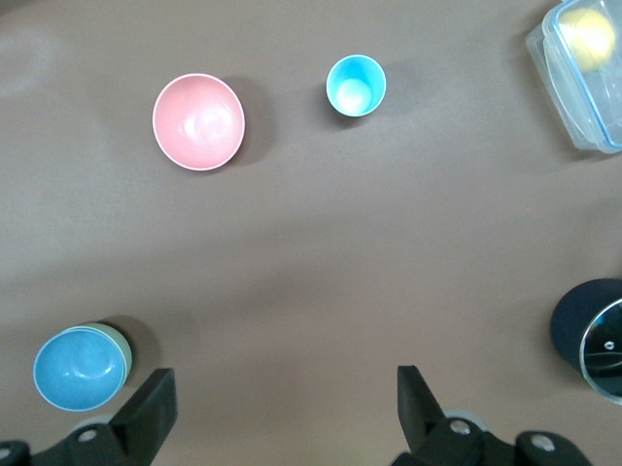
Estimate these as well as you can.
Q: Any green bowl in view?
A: yes
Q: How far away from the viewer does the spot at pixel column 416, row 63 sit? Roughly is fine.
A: 55 centimetres or so.
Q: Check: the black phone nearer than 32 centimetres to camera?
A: I can't find the black phone in this picture.
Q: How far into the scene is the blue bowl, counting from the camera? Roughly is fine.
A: Roughly 63 centimetres.
